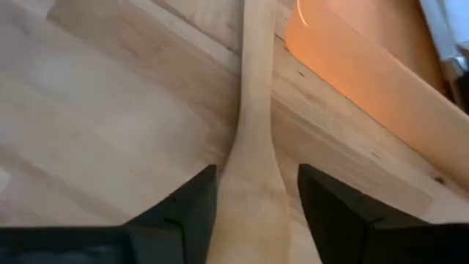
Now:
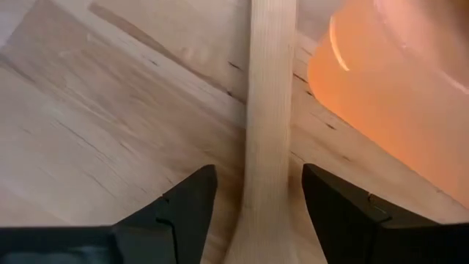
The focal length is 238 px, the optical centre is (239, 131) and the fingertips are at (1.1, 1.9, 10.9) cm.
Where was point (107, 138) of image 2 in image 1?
[139, 81]
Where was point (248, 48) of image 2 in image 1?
[241, 13]
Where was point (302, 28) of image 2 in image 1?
out of view
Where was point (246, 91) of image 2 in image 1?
[241, 48]
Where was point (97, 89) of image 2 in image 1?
[131, 44]
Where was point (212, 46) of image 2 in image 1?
[214, 10]
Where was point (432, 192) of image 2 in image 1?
[371, 122]
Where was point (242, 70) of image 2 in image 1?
[237, 30]
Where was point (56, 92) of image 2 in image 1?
[99, 46]
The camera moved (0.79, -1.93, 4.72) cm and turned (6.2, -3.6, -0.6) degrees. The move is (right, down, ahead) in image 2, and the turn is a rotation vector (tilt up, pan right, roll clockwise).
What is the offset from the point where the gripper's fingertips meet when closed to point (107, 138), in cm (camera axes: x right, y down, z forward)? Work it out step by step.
Same point in image 1: (139, 81)
Lens distortion: small
Corrected for the turn = (139, 81) rotated by (-6.2, 3.6, 0.6) degrees = (158, 107)
Disparity in x = 158 − 107 = 51 px
Pixels from centre = 158 − 239 = -81 px
Depth = (focal length × move right − pixels from centre × move ahead) ÷ disparity = (238 × 0.79 − (-81) × 4.72) ÷ 51 = (188.02 − (-382.32)) ÷ 51 = 570.34 ÷ 51 = 11.2 cm
Right of the camera = (x − centre x) × depth ÷ focal length = (107 − 239) × 11.2 ÷ 238 = -6.2 cm
Down from the camera = (y − centre y) × depth ÷ focal length = (138 − 131) × 11.2 ÷ 238 = 0.3 cm
Offset = (right, down, depth) − fingertips = (-6.2, 0.3, 11.2) − (1.1, 1.9, 10.9) = (-7.3, -1.6, 0.3) cm
Is that point where the fingertips would close? no
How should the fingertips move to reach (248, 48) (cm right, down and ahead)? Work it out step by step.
Same point in image 1: (241, 13)
Lens distortion: small
Corrected for the turn = (241, 13) rotated by (-6.2, 3.6, 0.6) degrees = (257, 43)
Disparity in x = 257 − 248 = 9 px, too small to triangulate
Estimated depth ≈ 11.6 cm
Right of the camera = (x − centre x) × depth ÷ focal length = (248 − 239) × 11.6 ÷ 238 = 0.4 cm
Down from the camera = (y − centre y) × depth ÷ focal length = (48 − 131) × 11.6 ÷ 238 = -4.0 cm
Offset = (right, down, depth) − fingertips = (0.4, -4.0, 11.6) − (1.1, 1.9, 10.9) = (-0.7, -5.9, 0.7) cm
Is that point where the fingertips would close? no
